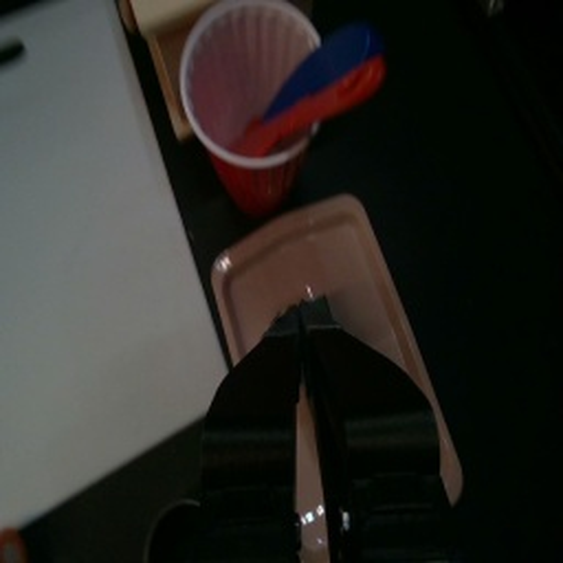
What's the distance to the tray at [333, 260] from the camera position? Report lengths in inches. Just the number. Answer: 12.7
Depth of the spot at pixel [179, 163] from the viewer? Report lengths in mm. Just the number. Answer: 339
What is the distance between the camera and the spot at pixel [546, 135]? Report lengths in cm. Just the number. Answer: 35.4
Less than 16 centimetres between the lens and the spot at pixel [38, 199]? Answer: no
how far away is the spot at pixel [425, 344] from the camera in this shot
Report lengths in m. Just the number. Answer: 0.308
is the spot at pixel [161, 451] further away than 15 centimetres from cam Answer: yes
